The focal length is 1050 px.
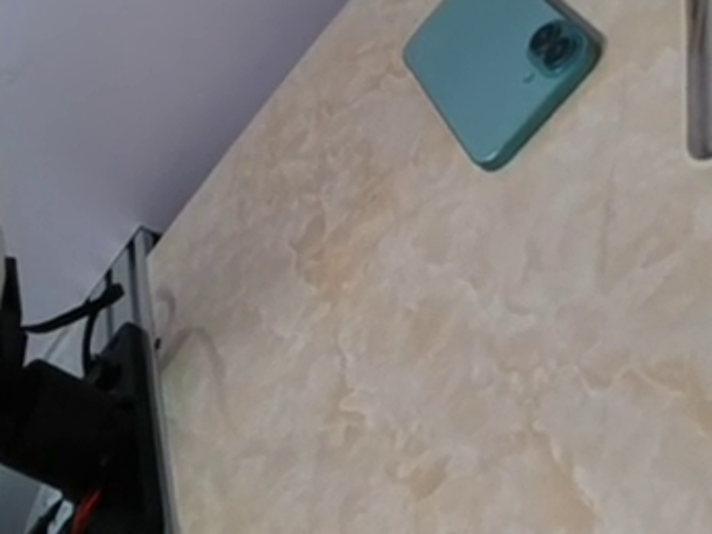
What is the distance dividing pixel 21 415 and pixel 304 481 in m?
0.186

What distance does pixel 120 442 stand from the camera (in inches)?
22.37

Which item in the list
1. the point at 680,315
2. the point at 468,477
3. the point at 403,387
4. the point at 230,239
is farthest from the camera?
the point at 230,239

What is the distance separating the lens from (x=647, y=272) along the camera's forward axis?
33.4 centimetres

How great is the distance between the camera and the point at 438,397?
0.390 metres

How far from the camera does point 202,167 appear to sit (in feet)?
2.493

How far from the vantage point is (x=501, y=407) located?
1.176 ft

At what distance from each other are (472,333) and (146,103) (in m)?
0.409

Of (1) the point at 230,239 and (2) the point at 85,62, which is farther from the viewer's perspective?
(2) the point at 85,62

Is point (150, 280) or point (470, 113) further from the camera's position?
point (150, 280)

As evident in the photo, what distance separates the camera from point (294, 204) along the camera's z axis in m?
0.581

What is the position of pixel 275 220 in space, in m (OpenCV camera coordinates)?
(-0.045, -0.026, 0.590)

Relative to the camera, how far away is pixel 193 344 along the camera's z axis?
595 mm

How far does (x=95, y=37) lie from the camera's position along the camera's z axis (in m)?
0.697

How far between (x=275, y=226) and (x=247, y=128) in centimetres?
13.9

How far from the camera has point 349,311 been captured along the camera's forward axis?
473 mm

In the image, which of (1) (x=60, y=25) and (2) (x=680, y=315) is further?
(1) (x=60, y=25)

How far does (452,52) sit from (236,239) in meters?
0.187

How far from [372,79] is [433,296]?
0.198 metres

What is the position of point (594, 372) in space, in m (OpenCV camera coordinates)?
(0.077, 0.034, 0.330)

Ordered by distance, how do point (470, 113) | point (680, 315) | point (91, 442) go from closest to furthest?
point (680, 315) → point (470, 113) → point (91, 442)

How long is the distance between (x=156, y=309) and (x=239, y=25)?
20.1cm

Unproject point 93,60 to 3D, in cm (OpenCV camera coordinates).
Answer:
(-17.9, -14.1, 70.4)
